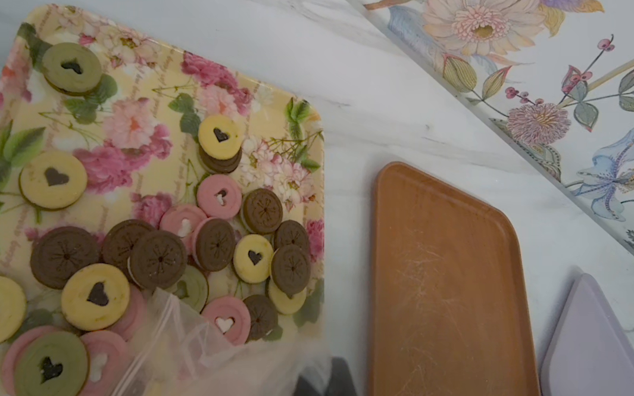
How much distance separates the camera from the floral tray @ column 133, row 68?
Approx. 267 millimeters.
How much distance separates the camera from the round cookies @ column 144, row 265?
Approx. 223 millimeters.
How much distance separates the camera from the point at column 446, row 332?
Approx. 373 millimeters.
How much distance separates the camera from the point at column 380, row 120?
Approx. 402 millimeters.
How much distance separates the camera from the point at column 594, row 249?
Approx. 611 millimeters.
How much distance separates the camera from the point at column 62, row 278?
Approx. 209 millimeters.
